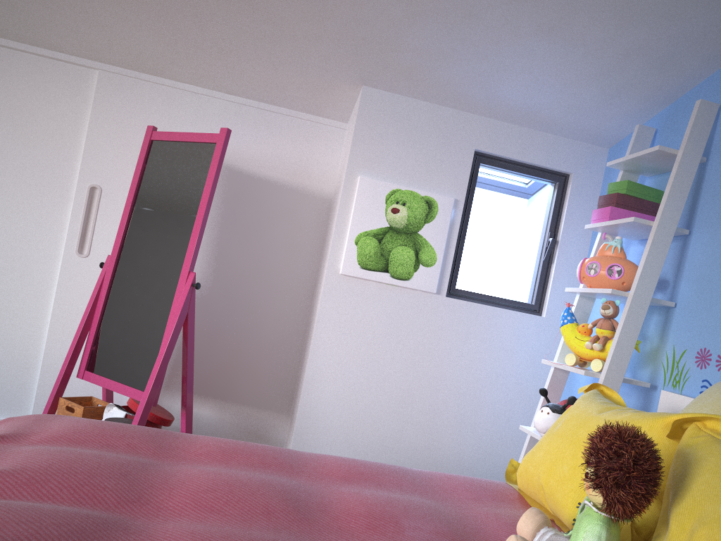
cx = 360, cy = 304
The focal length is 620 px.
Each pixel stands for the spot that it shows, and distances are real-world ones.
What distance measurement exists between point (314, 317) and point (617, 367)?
1.32 meters

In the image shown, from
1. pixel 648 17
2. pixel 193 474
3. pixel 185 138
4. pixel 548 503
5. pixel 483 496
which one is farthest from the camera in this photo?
pixel 185 138

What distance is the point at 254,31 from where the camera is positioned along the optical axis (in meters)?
2.50

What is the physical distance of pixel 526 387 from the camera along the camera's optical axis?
9.64 ft

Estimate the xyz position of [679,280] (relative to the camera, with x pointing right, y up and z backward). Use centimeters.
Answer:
(117, 9, -229)

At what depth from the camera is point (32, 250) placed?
9.57 feet

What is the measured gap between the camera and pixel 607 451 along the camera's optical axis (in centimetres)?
113

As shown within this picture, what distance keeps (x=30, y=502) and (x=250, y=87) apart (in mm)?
2284

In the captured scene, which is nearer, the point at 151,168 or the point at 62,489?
the point at 62,489

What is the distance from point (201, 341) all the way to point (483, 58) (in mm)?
1806

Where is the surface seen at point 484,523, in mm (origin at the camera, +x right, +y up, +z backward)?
(279, -495, -1410)

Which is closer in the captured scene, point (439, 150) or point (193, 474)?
point (193, 474)

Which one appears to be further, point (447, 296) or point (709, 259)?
point (447, 296)

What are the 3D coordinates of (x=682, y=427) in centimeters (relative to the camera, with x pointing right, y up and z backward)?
(69, -26, -133)

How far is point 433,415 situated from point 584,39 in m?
1.66

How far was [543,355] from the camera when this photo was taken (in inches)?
116

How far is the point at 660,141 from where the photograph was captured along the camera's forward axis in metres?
2.57

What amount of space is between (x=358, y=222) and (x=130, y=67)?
1.31 metres

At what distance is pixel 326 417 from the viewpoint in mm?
2785

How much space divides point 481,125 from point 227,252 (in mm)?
1341

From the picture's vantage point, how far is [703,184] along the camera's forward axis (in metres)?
2.26

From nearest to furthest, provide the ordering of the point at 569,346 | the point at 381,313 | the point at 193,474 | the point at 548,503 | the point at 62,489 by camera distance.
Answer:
the point at 62,489, the point at 193,474, the point at 548,503, the point at 569,346, the point at 381,313

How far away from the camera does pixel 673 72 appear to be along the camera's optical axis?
2.36m
